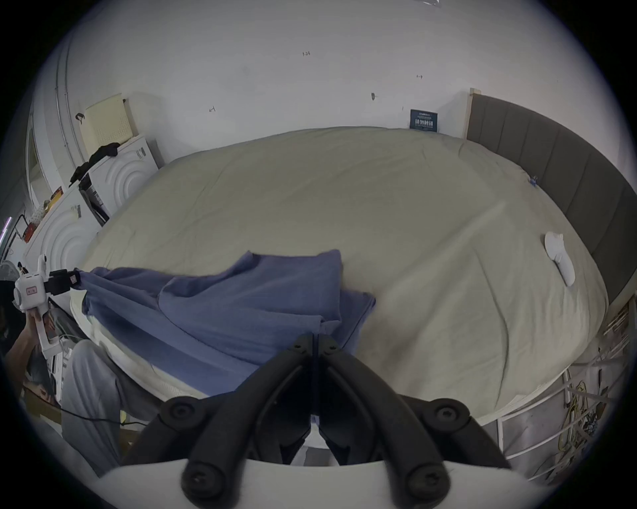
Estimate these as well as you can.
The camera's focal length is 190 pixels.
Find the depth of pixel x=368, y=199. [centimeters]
That's 34.3 centimeters.

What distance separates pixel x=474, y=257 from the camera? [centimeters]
Looks like 22.7 centimeters.

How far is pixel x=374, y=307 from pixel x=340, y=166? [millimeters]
Straight line: 382 millimeters.

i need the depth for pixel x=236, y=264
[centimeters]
I'd estimate 25.2 centimeters.

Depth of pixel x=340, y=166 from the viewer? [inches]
Roughly 17.9 inches.

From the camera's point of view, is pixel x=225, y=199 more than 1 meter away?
No.

